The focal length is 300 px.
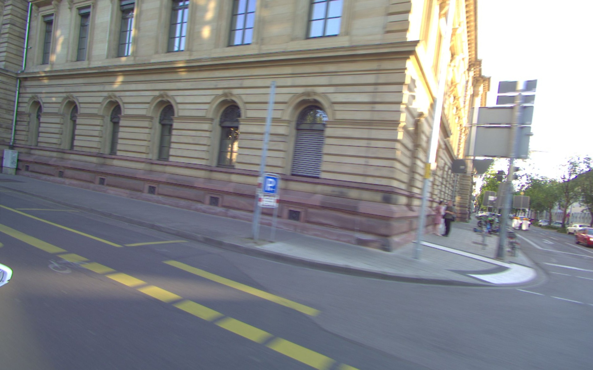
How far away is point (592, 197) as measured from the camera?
4223 centimetres

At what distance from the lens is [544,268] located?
10874mm

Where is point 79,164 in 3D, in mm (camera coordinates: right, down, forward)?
(-10918, -1409, 15269)

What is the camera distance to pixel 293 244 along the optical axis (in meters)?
8.01

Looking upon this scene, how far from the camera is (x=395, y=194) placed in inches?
361

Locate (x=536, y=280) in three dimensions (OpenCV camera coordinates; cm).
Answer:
(675, 237, 861)

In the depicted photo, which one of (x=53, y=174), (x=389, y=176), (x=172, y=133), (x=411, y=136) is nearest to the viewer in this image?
(x=389, y=176)

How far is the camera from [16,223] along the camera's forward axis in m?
6.77

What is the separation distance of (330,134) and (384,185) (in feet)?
7.65

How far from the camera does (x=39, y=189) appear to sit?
13.2 metres

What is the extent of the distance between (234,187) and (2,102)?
16.9m

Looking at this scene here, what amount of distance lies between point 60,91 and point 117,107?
414cm

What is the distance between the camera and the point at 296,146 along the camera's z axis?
10.9 metres

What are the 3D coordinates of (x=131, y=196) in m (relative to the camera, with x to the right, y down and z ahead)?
(-7.34, 0.15, 13.42)

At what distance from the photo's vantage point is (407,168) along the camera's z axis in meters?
10.3

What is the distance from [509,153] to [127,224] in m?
13.0

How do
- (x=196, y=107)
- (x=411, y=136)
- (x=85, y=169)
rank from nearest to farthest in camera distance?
1. (x=411, y=136)
2. (x=196, y=107)
3. (x=85, y=169)

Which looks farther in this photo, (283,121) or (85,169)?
(85,169)

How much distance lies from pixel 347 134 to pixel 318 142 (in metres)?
1.29

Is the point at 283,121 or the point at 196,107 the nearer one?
the point at 283,121

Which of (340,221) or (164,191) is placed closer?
(340,221)

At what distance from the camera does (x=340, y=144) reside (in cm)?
968

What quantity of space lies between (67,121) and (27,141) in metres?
3.69
